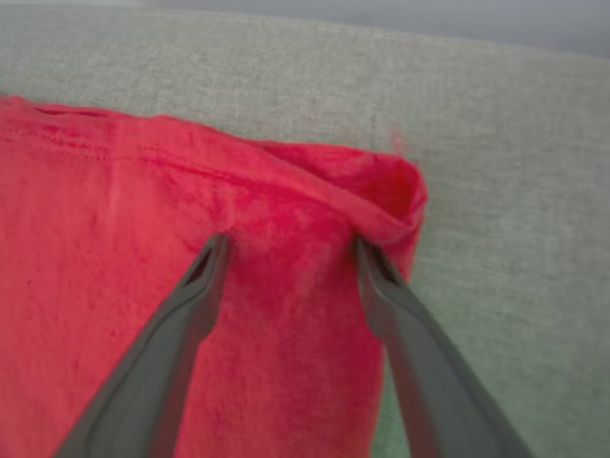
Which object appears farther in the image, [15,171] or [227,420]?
[15,171]

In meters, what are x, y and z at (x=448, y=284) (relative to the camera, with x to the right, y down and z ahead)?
(0.052, 0.020, 0.116)

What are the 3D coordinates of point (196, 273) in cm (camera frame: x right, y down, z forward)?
(-3.2, 1.3, 8.9)

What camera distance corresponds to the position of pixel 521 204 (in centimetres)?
12.1

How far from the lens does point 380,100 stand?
13.5 centimetres

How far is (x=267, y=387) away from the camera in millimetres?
106

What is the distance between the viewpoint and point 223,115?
5.43 inches

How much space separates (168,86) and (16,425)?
160mm

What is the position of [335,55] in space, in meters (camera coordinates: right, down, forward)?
(0.014, -0.080, 0.141)

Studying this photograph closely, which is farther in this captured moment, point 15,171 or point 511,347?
point 15,171

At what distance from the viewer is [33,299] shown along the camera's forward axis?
12.1cm

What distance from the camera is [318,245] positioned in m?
0.111

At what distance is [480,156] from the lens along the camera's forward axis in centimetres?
12.7

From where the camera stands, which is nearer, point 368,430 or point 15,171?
point 368,430

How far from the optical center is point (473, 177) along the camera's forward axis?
12.5 cm

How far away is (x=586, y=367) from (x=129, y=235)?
17.5 cm

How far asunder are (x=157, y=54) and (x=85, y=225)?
0.092m

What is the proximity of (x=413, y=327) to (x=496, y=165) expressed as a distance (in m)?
0.087

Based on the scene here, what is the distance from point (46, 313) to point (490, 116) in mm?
201

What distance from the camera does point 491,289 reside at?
0.115 meters
